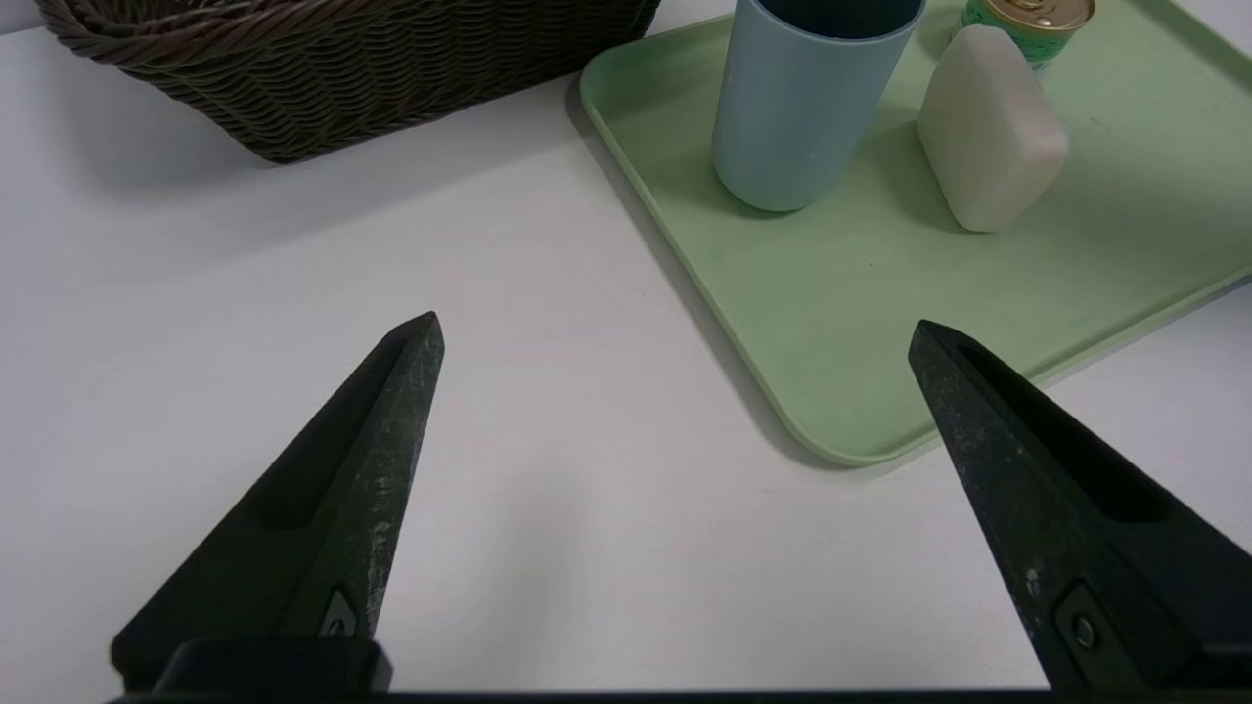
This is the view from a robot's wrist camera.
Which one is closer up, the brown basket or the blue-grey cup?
blue-grey cup

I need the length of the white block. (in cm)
9

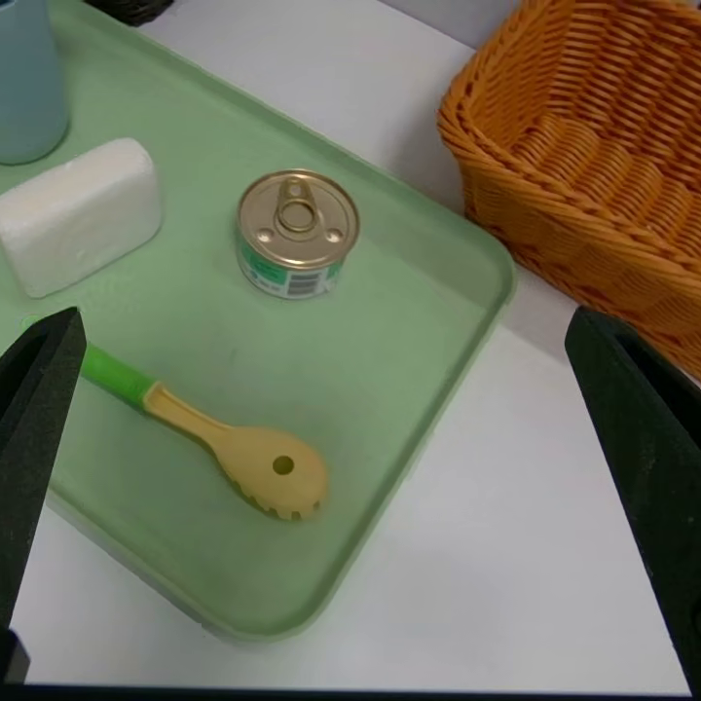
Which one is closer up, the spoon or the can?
spoon

